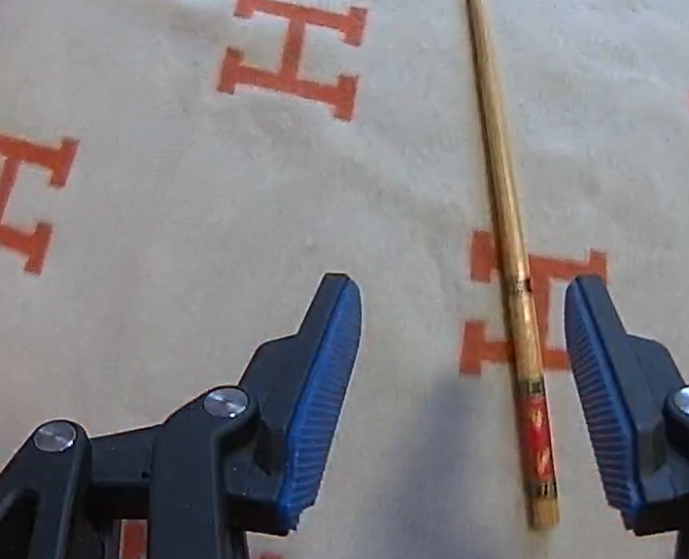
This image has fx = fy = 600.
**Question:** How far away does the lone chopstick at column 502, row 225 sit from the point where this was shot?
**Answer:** 17.5 cm

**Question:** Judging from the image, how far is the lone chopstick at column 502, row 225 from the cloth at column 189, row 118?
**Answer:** 10.2 cm

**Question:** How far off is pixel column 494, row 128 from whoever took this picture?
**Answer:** 18.0 cm

